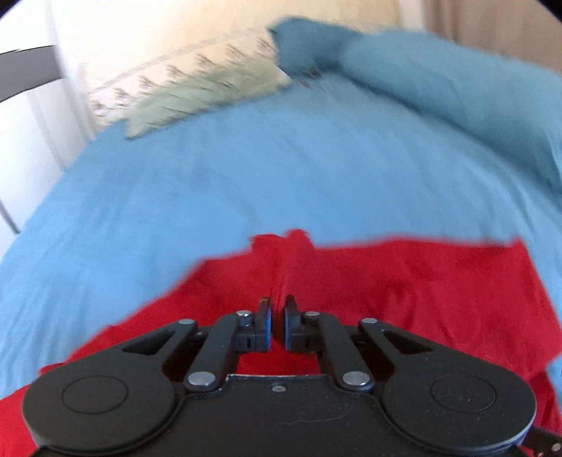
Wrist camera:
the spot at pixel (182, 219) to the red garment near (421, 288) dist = 315 millimetres
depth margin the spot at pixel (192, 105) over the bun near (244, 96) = no bun in view
